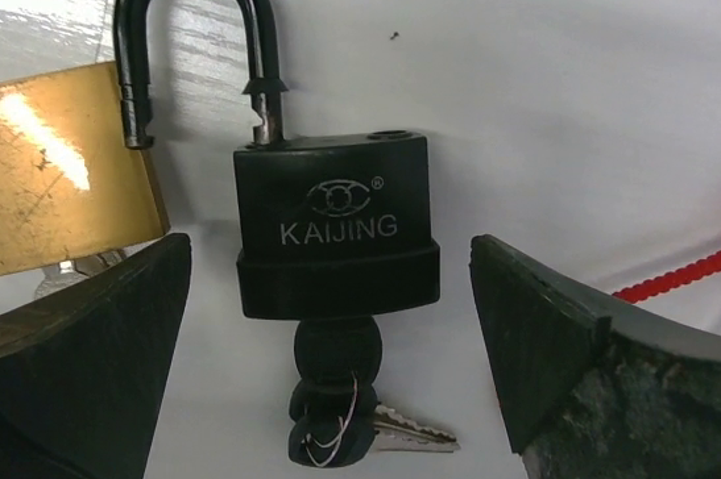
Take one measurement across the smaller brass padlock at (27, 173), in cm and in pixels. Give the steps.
Actual span: about 4.9 cm
Edge pixels: (8, 81), (46, 264)
Span in the image = sqrt((46 - 8)^2 + (264 - 81)^2) = 187 px
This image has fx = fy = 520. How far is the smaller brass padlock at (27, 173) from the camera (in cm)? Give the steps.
Distance from the camera = focal length * actual span / span in the image = 520 * 4.9 / 187 = 13.6 cm
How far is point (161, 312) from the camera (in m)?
0.125
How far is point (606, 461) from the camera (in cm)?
7.6
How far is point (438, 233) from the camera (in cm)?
16.8
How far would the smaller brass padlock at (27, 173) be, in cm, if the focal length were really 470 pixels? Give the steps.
Distance from the camera = focal length * actual span / span in the image = 470 * 4.9 / 187 = 12.3 cm
